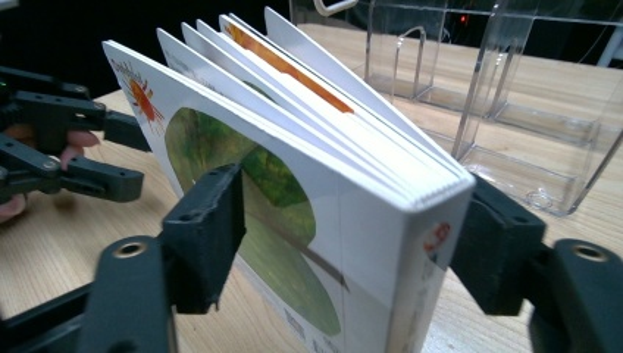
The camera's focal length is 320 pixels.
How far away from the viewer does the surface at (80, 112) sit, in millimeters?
It's about 221 millimeters away.
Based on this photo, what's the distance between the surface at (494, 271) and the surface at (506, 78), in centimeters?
It's about 27.2 centimeters.
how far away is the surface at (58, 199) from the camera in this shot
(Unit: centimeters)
Around 26.6 centimeters.
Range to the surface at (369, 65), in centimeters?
24.9 centimeters, roughly.
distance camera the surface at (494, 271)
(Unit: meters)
Approximately 0.071 meters.
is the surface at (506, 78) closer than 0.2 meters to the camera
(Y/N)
N.
